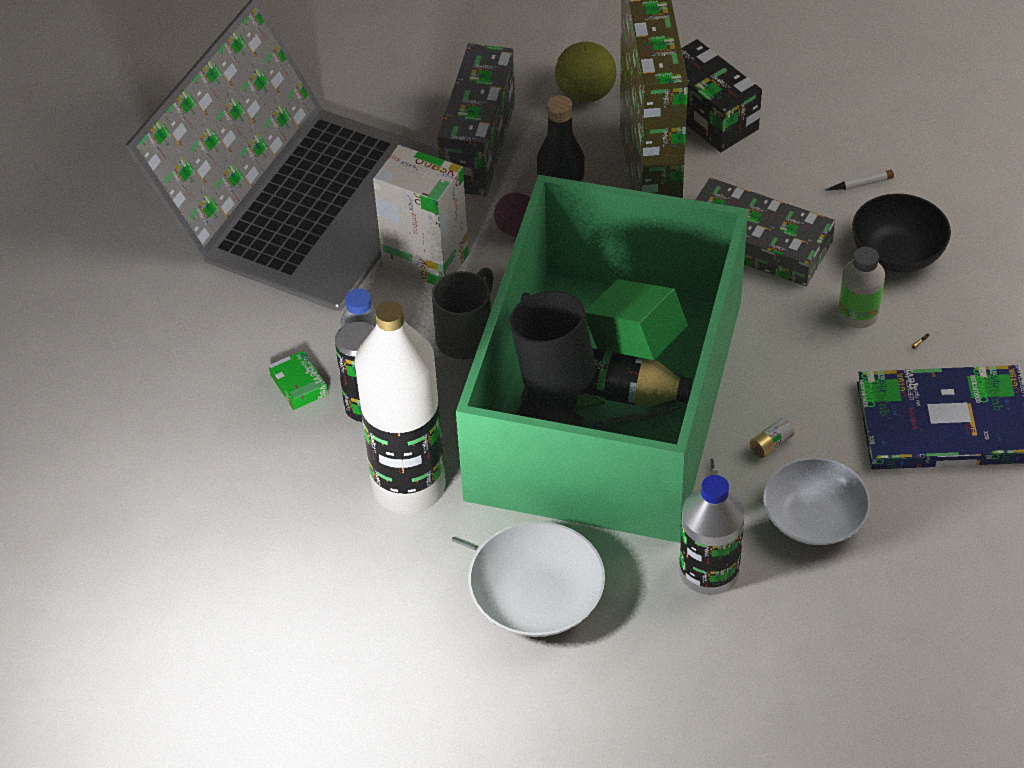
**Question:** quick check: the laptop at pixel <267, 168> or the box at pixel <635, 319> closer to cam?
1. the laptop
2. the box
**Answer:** 2. the box

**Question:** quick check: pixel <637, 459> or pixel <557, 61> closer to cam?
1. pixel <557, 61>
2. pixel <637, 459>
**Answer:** 2. pixel <637, 459>

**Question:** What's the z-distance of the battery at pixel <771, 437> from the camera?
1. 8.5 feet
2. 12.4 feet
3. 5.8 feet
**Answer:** 1. 8.5 feet

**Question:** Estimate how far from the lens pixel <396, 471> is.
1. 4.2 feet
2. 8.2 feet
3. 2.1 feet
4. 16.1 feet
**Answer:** 2. 8.2 feet

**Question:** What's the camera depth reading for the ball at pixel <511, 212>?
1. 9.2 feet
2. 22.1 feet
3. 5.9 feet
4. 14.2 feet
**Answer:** 1. 9.2 feet

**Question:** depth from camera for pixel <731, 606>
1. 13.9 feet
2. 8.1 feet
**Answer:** 2. 8.1 feet

